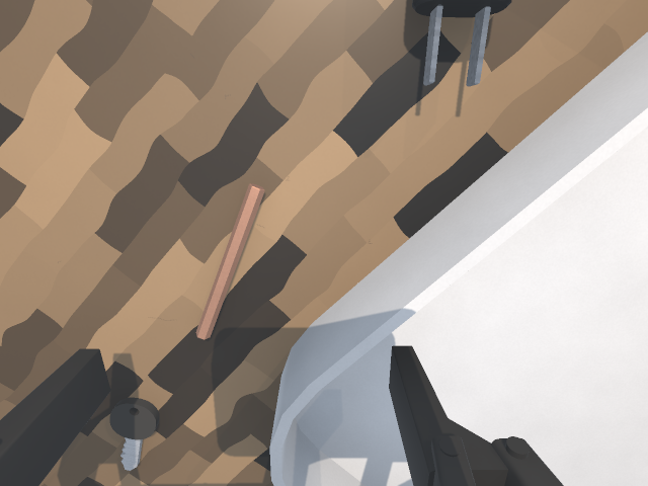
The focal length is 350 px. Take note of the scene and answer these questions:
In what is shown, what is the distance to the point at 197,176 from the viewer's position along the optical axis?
0.119 metres

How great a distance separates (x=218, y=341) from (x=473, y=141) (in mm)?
118

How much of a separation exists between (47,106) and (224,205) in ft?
0.203

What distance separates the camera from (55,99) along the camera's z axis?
0.111 meters

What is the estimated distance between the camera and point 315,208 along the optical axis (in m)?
0.123

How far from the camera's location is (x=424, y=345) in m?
0.137

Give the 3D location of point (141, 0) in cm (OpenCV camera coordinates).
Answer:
(-5.3, -7.0, 10.3)

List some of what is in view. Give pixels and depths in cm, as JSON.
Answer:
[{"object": "key", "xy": [134, 426], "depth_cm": 14.8}]

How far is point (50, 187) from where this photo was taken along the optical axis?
0.120 meters

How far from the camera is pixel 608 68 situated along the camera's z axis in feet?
0.354

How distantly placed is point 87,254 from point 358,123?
0.106 m

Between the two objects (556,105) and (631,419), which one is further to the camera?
(631,419)

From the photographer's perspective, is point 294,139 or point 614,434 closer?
point 294,139

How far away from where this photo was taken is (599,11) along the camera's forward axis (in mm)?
104

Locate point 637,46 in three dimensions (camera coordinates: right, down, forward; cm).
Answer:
(9.2, -5.8, 10.4)

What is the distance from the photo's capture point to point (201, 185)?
0.393ft
